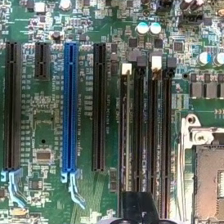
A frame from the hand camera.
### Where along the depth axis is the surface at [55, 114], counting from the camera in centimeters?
23.3

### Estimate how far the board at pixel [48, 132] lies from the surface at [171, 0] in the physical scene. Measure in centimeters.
12.6

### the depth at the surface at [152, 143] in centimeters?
23.1

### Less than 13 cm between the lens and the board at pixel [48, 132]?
no

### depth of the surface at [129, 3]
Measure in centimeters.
23.6

